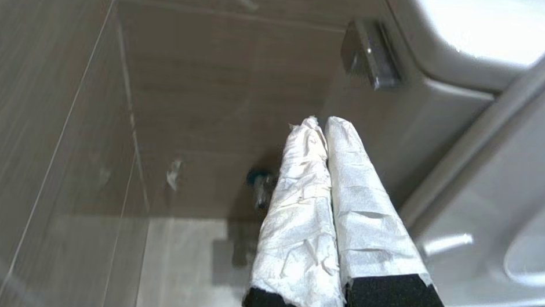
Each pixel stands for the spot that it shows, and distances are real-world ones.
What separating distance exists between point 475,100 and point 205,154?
564 mm

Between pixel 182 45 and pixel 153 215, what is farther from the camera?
pixel 153 215

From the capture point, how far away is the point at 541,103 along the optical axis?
0.225 meters

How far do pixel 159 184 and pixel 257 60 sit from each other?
0.394 metres

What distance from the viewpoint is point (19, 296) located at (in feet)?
0.928

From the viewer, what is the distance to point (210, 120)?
26.37 inches

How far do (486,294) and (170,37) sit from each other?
51.7 cm

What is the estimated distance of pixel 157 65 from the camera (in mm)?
566

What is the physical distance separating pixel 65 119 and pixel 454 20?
334 millimetres

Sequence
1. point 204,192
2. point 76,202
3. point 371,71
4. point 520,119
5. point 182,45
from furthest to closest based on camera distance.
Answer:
point 204,192, point 182,45, point 76,202, point 371,71, point 520,119

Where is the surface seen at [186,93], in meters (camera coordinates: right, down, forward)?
(-0.138, -0.097, 0.617)

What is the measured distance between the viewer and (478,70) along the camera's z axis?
239 mm

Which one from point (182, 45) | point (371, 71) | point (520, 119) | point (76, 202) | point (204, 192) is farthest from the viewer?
point (204, 192)

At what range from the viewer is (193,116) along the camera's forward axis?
66.0 centimetres

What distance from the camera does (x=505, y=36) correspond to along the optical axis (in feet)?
0.787

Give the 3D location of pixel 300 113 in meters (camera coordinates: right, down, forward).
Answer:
(0.051, -0.070, 0.662)

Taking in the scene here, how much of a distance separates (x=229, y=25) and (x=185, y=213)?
543 mm

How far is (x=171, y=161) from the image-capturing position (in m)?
0.756

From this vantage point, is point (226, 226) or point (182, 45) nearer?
point (182, 45)

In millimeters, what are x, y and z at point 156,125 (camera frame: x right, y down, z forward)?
(-203, -50, 669)

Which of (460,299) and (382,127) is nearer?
(382,127)

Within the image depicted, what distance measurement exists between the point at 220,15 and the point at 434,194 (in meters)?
0.365

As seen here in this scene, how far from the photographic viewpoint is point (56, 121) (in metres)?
0.330
